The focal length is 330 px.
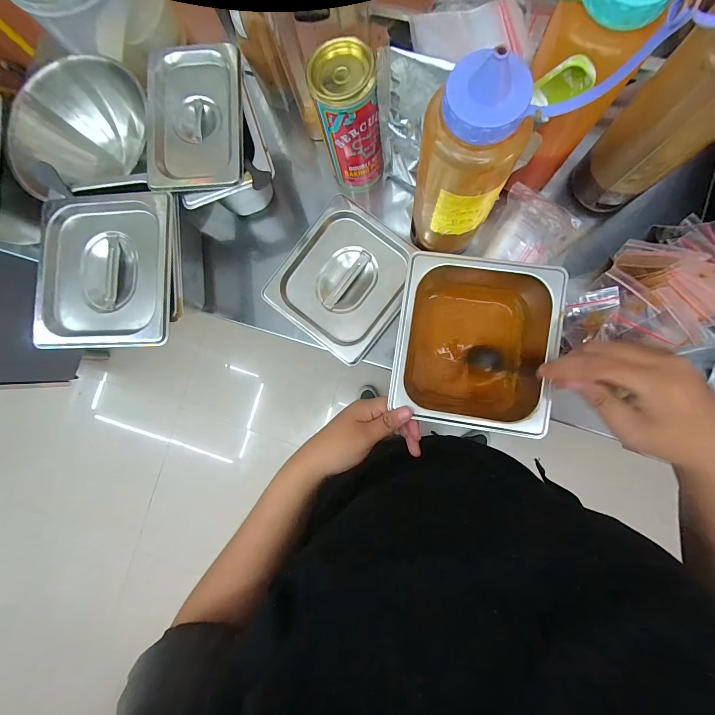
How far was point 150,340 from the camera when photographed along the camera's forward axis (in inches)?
14.28

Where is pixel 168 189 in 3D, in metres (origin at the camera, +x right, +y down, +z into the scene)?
(-0.211, -0.190, 0.376)

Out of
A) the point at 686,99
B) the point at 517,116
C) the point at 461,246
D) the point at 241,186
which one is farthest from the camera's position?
the point at 461,246

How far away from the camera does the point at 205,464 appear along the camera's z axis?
5.705ft

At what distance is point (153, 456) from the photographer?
1.55 m

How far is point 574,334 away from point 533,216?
0.519ft

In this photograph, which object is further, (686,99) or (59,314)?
(59,314)

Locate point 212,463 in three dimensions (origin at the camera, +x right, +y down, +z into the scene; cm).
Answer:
(-76.1, 56.0, 176.6)

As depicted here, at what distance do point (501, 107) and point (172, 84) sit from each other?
1.236 ft

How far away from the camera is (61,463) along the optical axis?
47.14 inches

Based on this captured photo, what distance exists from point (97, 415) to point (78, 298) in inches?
49.05

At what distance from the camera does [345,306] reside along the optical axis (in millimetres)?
446

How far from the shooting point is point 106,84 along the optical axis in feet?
1.38

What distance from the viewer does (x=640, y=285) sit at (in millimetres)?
344

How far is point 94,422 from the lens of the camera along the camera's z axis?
1344 millimetres

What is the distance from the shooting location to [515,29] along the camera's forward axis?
0.32 metres

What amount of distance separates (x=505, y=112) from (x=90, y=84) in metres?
0.51

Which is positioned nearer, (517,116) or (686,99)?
(517,116)

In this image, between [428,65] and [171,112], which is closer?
[428,65]

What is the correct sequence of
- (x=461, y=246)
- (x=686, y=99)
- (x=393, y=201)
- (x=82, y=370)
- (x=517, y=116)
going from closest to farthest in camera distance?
(x=517, y=116), (x=686, y=99), (x=461, y=246), (x=393, y=201), (x=82, y=370)

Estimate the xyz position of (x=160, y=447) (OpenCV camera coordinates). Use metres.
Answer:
(-0.930, 0.426, 1.592)

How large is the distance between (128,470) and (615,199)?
1.80 m

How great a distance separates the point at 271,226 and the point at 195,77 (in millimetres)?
183
